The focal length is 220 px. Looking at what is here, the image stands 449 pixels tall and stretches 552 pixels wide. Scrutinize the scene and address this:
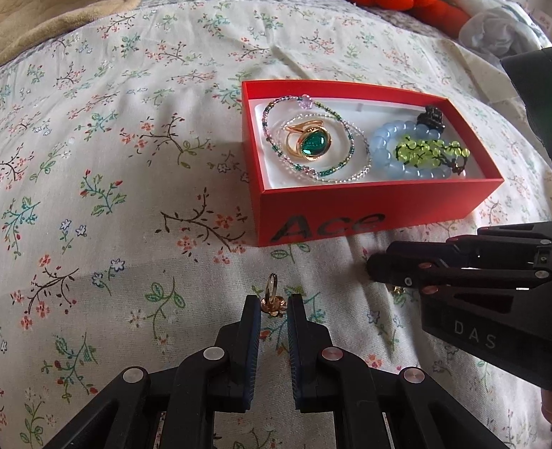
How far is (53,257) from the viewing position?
0.411 feet

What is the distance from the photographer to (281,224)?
139mm

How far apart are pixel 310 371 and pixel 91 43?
1.537 ft

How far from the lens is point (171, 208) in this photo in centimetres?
15.8

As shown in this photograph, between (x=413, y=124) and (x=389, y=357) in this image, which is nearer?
(x=389, y=357)

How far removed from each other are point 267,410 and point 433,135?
0.215 metres

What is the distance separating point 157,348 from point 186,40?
378 millimetres

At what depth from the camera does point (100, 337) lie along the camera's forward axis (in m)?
0.111

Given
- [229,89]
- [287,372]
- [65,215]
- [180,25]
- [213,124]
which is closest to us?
[287,372]

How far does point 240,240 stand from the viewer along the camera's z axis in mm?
159

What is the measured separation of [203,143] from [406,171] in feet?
0.483

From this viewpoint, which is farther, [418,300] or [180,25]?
[180,25]

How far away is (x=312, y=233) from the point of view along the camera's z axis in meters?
0.158

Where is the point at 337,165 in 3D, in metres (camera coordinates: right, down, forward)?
(0.036, -0.035, 0.150)

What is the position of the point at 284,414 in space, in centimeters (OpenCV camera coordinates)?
(0.4, 9.7, 10.8)

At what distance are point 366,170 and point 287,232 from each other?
6.1 cm

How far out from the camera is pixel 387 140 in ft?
0.524

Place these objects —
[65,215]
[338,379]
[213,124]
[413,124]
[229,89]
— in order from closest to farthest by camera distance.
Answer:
[338,379], [65,215], [413,124], [213,124], [229,89]

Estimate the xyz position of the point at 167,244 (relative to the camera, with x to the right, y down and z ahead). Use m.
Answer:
(-0.064, 0.012, 0.145)

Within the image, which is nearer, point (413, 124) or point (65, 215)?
point (65, 215)

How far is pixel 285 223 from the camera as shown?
14.0cm

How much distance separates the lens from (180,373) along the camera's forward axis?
66mm

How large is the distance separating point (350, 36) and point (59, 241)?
47.7 centimetres
